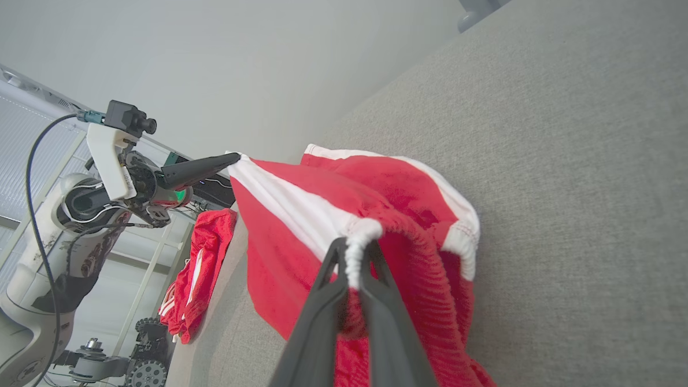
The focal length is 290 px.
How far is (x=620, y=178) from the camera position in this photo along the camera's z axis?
12.4 cm

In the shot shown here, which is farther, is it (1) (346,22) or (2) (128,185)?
(1) (346,22)

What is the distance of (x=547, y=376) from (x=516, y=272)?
1.77 inches

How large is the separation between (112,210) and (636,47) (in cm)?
47.4

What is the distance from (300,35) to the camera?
1.899 feet

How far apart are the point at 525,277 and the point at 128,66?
952mm

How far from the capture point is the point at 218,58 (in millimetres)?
664

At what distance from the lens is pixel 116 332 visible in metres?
1.620

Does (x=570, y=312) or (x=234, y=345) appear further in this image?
(x=234, y=345)

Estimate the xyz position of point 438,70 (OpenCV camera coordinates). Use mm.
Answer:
(99, -128, 294)

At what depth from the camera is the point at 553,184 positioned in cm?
14.5

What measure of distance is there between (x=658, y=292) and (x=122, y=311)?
7.239 feet

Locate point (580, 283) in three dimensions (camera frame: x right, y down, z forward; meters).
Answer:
(0.101, 0.038, 0.117)

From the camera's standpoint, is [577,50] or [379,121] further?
[379,121]

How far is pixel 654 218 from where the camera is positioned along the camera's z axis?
0.108 metres

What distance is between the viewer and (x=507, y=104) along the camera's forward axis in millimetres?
196

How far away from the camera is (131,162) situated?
0.988ft
